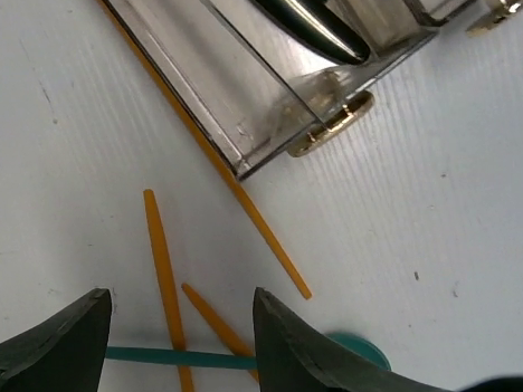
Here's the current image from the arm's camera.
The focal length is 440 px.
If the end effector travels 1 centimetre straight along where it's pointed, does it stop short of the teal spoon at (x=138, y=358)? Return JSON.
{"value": true}
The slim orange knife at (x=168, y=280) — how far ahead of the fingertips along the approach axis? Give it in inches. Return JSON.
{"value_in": 2.3}
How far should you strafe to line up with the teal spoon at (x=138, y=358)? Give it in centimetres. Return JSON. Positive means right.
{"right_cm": -2.8}
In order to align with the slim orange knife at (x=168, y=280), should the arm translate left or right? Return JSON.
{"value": "left"}
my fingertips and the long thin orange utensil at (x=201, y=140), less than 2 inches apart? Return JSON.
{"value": false}
